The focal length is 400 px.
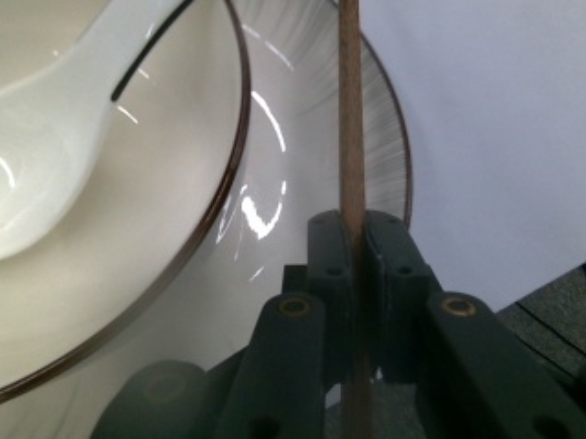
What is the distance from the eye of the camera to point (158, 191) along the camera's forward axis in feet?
0.46

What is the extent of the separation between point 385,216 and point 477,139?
0.08 m

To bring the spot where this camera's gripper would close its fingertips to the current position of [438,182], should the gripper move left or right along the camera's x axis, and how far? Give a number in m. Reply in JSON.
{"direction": "right", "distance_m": 0.043}

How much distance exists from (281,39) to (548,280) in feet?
0.47

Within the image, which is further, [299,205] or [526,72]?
[526,72]

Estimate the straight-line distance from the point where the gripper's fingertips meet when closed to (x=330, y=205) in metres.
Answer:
0.04

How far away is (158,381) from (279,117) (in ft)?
0.38

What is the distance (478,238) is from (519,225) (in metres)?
0.02

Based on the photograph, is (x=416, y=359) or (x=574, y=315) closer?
(x=416, y=359)

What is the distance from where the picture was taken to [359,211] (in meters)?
0.10

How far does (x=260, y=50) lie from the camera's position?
0.16 metres

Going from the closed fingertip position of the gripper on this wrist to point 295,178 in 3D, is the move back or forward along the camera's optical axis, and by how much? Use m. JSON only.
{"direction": "forward", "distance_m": 0.037}

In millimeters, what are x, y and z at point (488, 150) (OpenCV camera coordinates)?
(81, -29, 160)

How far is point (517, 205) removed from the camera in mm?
155

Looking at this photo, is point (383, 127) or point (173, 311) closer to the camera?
point (173, 311)

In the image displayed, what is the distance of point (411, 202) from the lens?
0.15 meters

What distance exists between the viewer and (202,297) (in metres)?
0.14

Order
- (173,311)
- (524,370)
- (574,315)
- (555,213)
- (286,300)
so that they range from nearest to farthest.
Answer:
(524,370), (286,300), (173,311), (555,213), (574,315)

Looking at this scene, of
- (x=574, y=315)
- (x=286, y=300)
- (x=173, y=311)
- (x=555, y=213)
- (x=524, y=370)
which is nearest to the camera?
(x=524, y=370)

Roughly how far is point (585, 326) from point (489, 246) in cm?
96.9

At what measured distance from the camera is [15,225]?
11.8 centimetres

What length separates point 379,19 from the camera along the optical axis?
0.17 m

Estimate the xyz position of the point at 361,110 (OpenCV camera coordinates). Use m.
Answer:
(0.020, -0.032, 0.117)

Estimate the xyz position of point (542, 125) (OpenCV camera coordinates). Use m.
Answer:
(0.108, -0.041, 0.165)

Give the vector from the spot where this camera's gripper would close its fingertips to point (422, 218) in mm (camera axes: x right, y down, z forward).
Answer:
(35, -7, 41)

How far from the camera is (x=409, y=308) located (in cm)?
7.5

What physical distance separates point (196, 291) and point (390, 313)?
0.08 m
